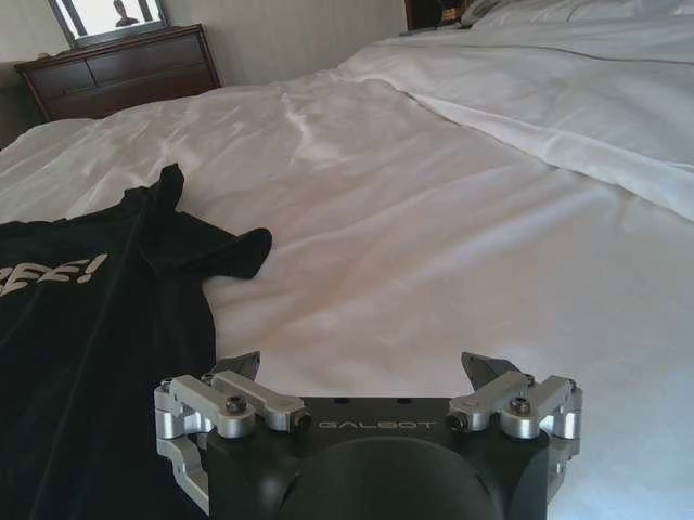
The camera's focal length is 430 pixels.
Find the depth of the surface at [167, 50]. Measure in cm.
269.4 centimetres
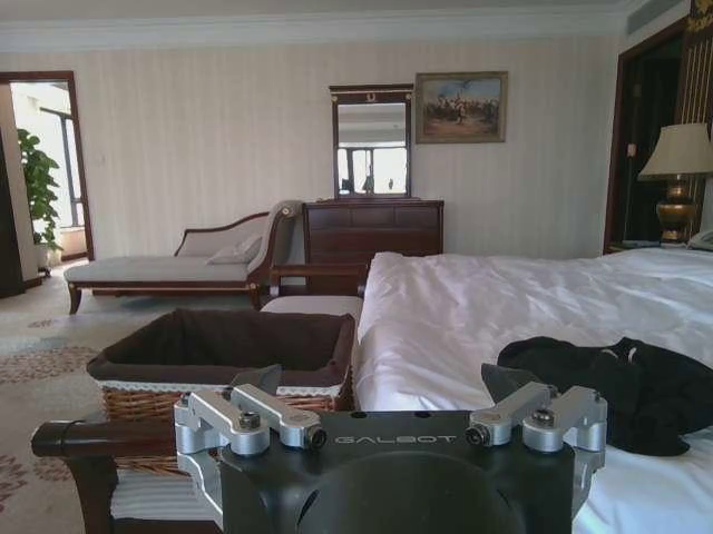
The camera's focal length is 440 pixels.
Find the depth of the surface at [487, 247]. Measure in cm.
405.2 centimetres
